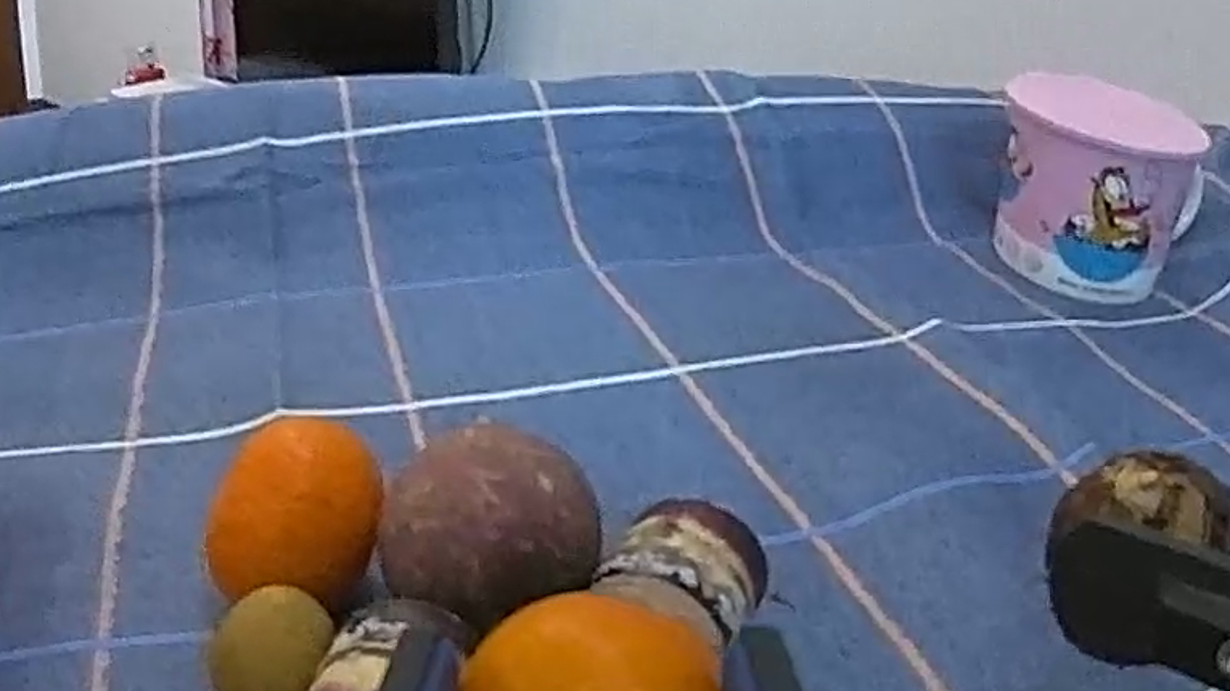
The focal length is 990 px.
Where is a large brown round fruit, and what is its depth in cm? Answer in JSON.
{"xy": [486, 516], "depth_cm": 18.8}
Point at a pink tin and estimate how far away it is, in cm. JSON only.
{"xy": [1102, 190], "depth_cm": 37.6}
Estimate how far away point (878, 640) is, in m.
0.21
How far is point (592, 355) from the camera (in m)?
0.33
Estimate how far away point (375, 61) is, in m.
1.71
